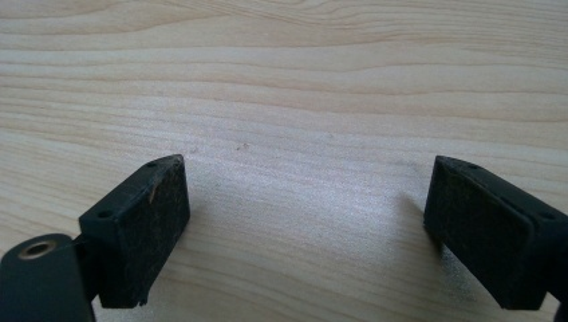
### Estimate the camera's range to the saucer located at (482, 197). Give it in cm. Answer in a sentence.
No saucer in view, so I can't say.

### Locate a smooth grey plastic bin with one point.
I can't see the smooth grey plastic bin here.

